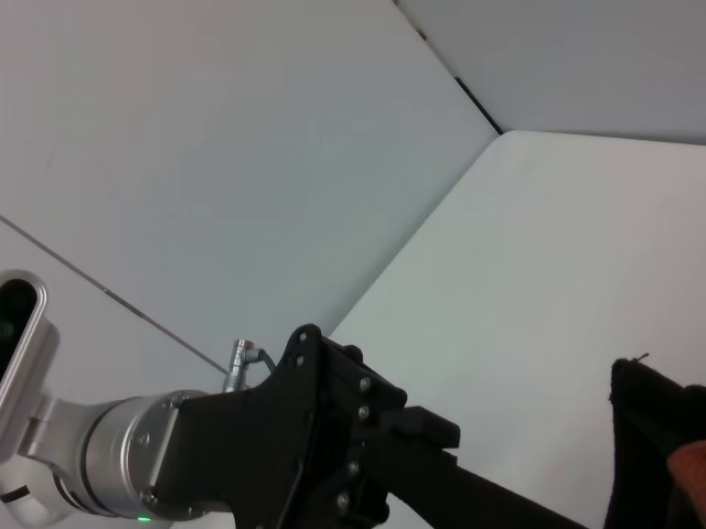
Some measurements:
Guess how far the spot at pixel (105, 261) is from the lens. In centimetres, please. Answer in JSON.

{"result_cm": 62.9}

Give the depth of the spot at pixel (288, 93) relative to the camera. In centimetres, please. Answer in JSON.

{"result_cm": 65.9}

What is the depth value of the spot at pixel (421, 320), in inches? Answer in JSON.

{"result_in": 24.6}

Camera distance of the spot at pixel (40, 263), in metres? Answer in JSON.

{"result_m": 0.607}

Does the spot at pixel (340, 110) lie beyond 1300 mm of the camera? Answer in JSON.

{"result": false}

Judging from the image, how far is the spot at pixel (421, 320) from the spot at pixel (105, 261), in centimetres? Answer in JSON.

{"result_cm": 30.2}

